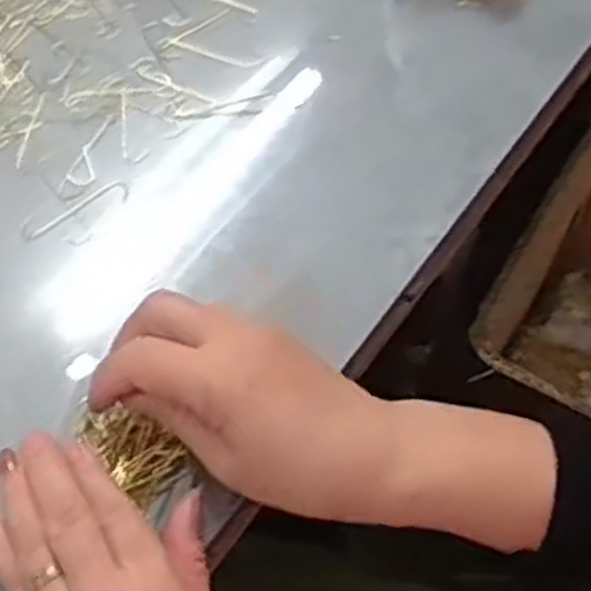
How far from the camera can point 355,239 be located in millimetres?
501

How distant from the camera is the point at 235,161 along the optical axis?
52.4 centimetres

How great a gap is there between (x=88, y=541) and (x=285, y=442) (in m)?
0.087

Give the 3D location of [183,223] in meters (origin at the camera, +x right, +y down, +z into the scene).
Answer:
(-0.060, -0.038, 0.501)

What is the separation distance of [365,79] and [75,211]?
18.8 cm

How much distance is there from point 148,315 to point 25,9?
299 mm

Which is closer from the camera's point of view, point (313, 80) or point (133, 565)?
point (133, 565)

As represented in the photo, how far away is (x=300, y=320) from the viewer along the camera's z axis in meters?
0.474

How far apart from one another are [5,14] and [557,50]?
344 mm

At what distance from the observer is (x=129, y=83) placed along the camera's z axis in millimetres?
555

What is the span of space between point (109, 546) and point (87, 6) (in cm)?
36.7

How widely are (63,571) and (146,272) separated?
17.0 centimetres

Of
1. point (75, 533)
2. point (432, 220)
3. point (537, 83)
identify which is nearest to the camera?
point (75, 533)

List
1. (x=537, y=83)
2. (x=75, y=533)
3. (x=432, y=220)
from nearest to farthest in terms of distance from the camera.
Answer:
(x=75, y=533) → (x=432, y=220) → (x=537, y=83)

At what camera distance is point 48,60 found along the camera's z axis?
0.564 meters

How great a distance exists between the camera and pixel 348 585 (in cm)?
59.8

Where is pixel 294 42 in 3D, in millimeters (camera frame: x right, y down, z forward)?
(-1, -154, 572)

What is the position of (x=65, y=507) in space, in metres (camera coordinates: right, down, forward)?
(-0.092, 0.085, 0.371)

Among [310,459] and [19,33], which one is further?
[19,33]

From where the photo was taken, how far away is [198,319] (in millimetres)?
399

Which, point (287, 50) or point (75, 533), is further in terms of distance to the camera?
point (287, 50)

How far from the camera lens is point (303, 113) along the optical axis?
542 millimetres

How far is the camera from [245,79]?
560 mm
